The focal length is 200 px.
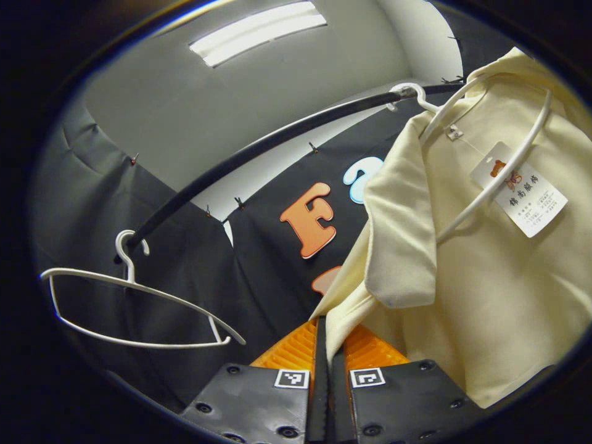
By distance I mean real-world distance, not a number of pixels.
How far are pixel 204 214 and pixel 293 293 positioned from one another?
70.0 cm

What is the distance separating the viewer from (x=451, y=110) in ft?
0.40

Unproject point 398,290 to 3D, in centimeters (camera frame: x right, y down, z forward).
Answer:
(5.6, 4.4, 9.3)

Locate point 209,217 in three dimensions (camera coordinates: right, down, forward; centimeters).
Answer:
(-50.7, -3.1, 107.2)

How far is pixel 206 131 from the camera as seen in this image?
1.46 meters

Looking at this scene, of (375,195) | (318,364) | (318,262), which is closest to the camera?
(318,364)

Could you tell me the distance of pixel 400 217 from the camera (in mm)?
112

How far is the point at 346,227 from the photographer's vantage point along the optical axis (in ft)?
2.38

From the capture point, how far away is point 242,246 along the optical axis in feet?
3.30

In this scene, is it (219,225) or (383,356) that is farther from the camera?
(219,225)

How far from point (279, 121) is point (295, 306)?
6.003ft

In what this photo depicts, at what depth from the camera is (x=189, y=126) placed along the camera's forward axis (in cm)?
134.5

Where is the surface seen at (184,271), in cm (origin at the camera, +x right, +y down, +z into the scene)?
(-44.6, 21.0, 66.2)

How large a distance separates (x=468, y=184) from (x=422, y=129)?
7.7 centimetres

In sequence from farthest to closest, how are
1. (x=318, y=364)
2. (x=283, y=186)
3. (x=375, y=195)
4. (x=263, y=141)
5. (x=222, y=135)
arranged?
(x=222, y=135), (x=283, y=186), (x=263, y=141), (x=375, y=195), (x=318, y=364)

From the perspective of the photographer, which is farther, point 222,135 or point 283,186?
point 222,135

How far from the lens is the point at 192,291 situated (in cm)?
62.3

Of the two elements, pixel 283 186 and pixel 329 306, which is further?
pixel 283 186

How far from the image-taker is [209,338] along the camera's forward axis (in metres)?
0.52

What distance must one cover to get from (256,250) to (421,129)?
35.26 inches

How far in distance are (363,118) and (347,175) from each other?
511 mm

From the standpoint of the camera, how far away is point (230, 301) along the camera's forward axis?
0.72m

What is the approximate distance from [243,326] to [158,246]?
0.47 meters
